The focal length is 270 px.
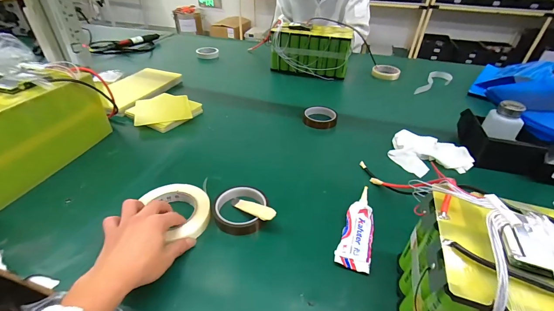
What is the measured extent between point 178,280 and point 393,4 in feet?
8.536

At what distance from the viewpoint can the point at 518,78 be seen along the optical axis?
845mm

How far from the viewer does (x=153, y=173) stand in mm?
538

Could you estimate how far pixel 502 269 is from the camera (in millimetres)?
205

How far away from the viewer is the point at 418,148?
1.902ft

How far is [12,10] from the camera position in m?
1.189

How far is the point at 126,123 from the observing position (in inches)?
26.91

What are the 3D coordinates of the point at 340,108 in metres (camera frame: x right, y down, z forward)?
(0.228, -0.170, 0.974)

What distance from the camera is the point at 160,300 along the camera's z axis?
13.19 inches

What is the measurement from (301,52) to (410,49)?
1.860 meters

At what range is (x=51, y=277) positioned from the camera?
1.185 feet

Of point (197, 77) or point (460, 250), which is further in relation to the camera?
point (197, 77)

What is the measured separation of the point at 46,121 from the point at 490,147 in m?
0.925

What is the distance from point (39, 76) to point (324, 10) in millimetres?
1032

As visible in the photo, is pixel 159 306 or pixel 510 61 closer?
pixel 159 306

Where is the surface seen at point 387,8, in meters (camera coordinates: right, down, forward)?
(0.964, -1.280, 2.348)

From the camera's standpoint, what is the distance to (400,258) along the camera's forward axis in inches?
14.86

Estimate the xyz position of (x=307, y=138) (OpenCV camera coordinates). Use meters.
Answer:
(0.075, -0.041, 0.659)

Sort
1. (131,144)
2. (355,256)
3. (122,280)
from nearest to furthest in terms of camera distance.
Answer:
1. (122,280)
2. (355,256)
3. (131,144)

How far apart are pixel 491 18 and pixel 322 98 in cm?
185.8

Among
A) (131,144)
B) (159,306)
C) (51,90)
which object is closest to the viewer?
(159,306)

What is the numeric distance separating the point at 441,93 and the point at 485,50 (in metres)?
1.746

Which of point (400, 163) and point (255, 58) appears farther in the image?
point (255, 58)
